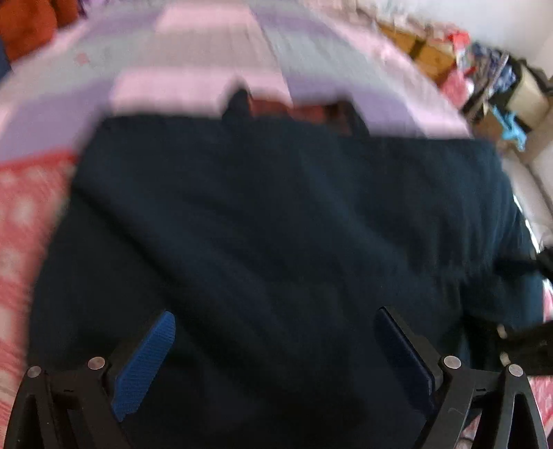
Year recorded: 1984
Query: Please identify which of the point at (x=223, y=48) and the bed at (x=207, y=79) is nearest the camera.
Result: The bed at (x=207, y=79).
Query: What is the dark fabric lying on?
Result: It is lying on what looks like a bed with patterned, multicolored covers.
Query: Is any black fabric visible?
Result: Yes, a large piece of very dark fabric fills much of the view.
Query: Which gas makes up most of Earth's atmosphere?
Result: Nitrogen makes up most of Earth's atmosphere.
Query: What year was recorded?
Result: The year recorded was 1984.
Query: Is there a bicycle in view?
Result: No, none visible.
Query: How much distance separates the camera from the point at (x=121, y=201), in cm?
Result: 16.0 centimetres.
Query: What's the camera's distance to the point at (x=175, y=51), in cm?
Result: 30.4 centimetres.
